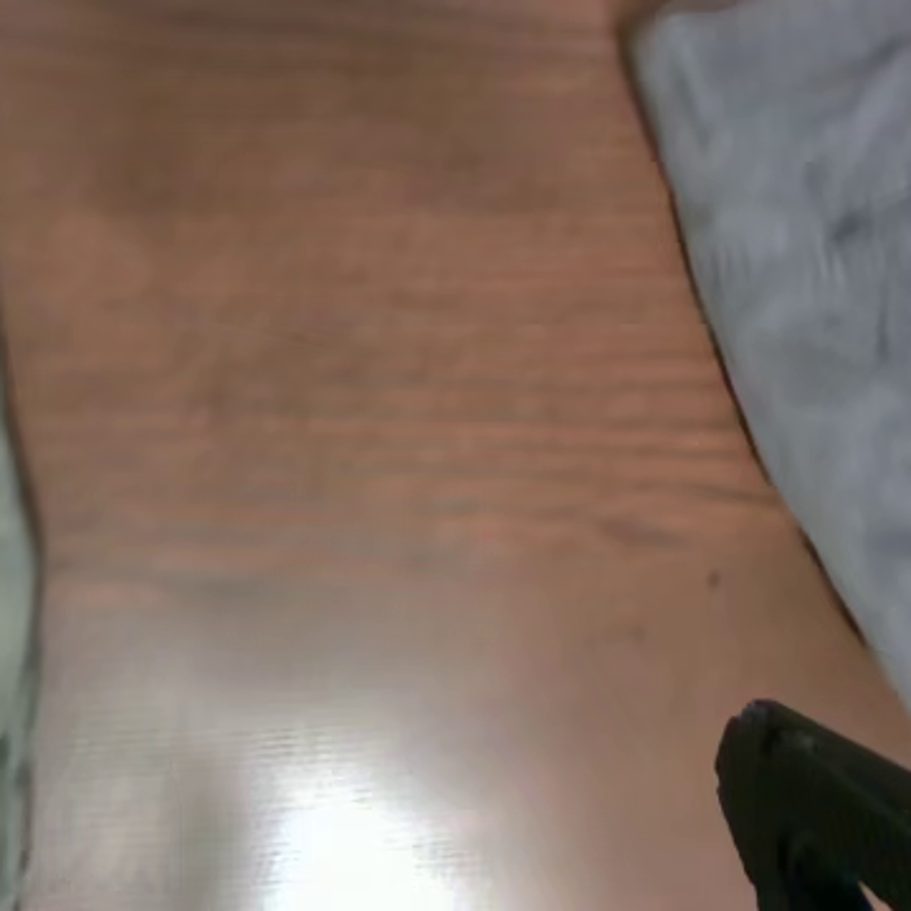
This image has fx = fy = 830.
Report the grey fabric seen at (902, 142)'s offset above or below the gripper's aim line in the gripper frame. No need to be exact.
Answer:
Around 41 millimetres up, I think.
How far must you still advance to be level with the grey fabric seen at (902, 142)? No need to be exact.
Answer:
About 290 millimetres along the axis.
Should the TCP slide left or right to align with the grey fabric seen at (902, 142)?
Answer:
right
